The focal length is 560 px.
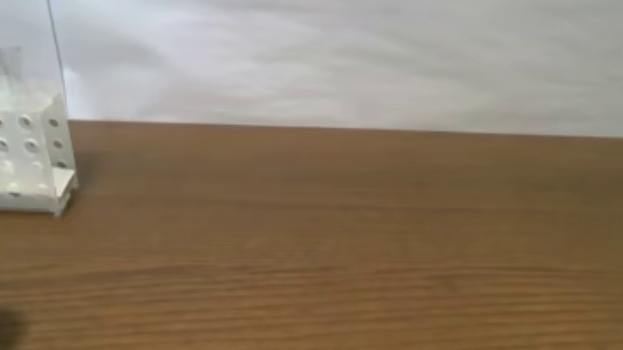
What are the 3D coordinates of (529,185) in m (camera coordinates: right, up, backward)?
(0.217, -0.011, -0.553)

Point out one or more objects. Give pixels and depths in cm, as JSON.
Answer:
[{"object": "plain white wall", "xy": [458, 14], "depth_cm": 59.4}]

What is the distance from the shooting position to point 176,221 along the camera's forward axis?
1.504 ft

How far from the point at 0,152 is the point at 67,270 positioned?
0.115m

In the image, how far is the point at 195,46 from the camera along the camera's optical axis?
592 millimetres

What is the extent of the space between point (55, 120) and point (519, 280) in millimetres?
381

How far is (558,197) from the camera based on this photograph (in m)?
0.535

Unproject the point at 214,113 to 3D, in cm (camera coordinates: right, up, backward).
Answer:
(-10.7, 6.6, -62.7)

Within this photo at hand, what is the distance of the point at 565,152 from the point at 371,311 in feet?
1.232

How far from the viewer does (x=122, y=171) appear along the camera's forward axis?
0.527 metres

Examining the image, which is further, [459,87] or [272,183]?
[459,87]

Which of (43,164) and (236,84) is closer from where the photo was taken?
(43,164)

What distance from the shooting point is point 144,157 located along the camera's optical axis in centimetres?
55.4

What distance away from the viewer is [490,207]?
1.672 ft

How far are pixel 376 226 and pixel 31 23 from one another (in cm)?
39.8

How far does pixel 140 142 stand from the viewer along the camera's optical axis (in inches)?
23.01

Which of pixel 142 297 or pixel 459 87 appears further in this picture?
pixel 459 87

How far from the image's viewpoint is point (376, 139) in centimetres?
63.1
